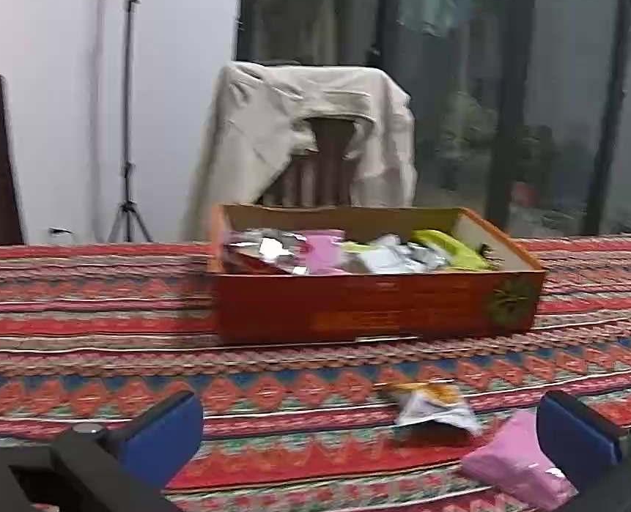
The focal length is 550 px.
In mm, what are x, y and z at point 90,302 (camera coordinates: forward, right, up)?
(543, -239, -48)

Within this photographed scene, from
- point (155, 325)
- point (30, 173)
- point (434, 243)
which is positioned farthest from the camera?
point (30, 173)

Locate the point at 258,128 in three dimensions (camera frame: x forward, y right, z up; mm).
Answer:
(1314, -143, 311)

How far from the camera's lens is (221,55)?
5.993 ft

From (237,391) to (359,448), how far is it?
111 millimetres

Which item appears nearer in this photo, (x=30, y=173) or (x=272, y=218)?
(x=272, y=218)

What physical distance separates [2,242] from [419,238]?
87.6 cm

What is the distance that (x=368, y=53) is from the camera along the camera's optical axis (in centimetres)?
206.5

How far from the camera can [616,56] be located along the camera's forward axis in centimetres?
216.6

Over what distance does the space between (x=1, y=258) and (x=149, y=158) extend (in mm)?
1246

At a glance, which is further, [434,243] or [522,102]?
[522,102]

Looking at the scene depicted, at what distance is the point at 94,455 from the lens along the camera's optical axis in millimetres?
87

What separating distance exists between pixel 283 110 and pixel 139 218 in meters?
0.81

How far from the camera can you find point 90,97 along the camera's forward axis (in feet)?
5.44

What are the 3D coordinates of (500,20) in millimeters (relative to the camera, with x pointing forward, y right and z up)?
(2067, 759, 1001)

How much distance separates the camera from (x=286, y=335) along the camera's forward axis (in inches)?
19.61

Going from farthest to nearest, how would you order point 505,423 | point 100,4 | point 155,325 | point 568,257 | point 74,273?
point 100,4 > point 568,257 > point 74,273 > point 155,325 > point 505,423

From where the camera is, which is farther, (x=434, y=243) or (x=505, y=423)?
(x=434, y=243)

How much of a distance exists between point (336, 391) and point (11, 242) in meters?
0.96

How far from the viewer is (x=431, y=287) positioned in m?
0.50

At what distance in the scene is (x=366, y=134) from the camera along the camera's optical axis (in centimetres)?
135.6

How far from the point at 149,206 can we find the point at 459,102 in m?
1.31

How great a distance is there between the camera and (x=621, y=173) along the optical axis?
2429 mm
